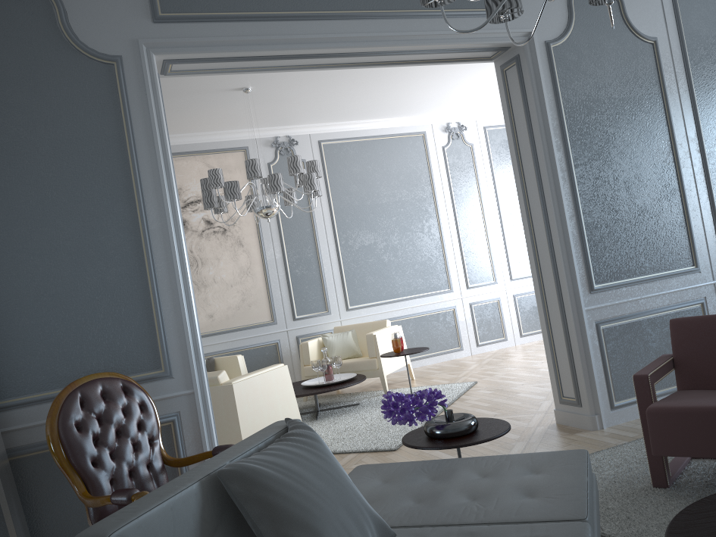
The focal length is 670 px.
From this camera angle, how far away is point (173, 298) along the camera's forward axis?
2.96 meters

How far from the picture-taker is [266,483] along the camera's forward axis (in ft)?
4.54

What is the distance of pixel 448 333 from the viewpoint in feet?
24.6

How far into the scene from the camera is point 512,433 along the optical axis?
3.93 m

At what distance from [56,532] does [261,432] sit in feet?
5.14

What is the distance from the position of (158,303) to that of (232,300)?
3.78 m

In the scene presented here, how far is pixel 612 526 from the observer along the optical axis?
2394 mm

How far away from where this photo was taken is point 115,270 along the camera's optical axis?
9.47ft

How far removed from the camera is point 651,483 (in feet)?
8.88

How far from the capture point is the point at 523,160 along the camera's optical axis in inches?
154

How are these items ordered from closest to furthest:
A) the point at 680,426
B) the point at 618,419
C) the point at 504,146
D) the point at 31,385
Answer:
1. the point at 680,426
2. the point at 31,385
3. the point at 618,419
4. the point at 504,146

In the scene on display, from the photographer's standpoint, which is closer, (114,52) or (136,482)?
(136,482)

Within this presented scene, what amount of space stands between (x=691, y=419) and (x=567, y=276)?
1.36m

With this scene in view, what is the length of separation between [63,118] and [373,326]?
13.5 feet

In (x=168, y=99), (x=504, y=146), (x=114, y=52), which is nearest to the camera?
(x=114, y=52)

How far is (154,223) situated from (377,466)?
145 cm

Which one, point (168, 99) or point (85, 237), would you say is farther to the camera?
point (168, 99)

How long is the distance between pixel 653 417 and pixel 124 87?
258cm

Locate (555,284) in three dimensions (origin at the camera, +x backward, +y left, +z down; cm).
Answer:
(-380, -111, 9)

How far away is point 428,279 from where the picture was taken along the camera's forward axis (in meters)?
7.47

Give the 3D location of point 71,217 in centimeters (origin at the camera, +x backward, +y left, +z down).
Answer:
(-284, 122, -22)

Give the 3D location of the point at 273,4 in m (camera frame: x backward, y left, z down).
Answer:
(-3.24, 0.41, -1.28)

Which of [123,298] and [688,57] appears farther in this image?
[688,57]
